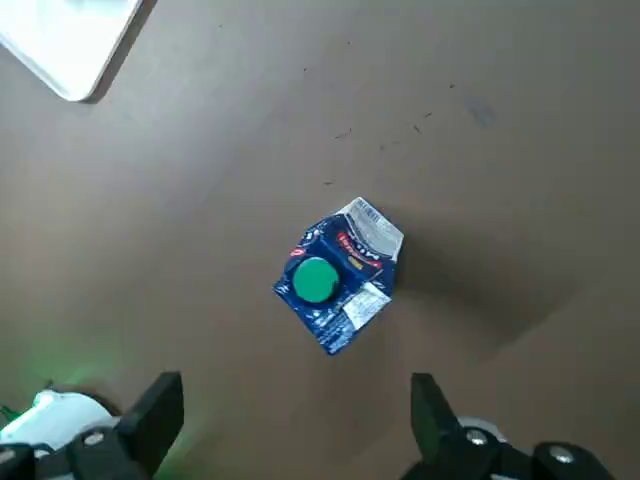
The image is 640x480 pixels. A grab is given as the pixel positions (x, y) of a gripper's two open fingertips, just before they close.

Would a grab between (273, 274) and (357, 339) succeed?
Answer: Yes

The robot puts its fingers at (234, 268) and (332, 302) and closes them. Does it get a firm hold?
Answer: No

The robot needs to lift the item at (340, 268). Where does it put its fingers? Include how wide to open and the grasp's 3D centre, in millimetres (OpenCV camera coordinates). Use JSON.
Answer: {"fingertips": [[275, 275], [377, 318]], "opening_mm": 90, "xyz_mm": [4, 45, 318]}

